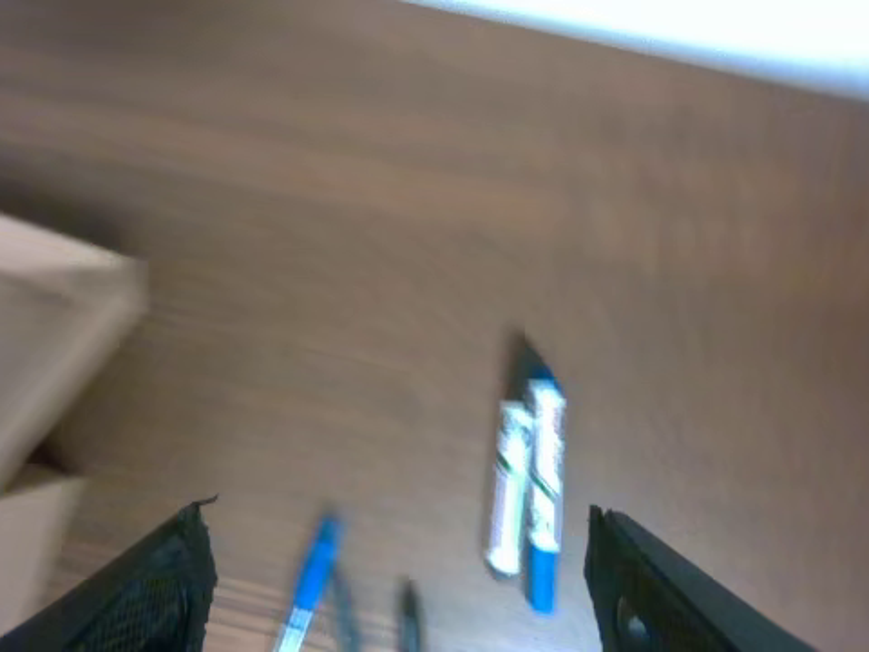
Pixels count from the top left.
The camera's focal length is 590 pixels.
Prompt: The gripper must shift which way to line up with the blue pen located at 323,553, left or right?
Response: left

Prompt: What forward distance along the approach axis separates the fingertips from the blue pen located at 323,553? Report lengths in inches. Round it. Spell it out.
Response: seven inches

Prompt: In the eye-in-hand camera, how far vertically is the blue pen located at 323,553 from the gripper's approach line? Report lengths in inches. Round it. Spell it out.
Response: down: eight inches

